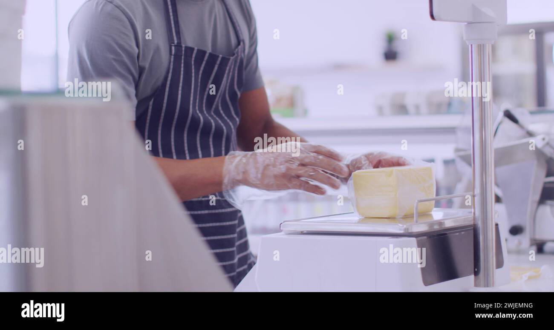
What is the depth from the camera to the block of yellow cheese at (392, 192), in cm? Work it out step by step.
Edges: (350, 195), (435, 188)
Actual span across the view ≈ 16.7 cm
Span in pixels = √((435 - 350)² + (195 - 188)²) = 85 px
Focal length ≈ 1110 px
Depth = focal length · actual span / span in pixels = 1110 · 16.7 / 85 = 218.1 cm
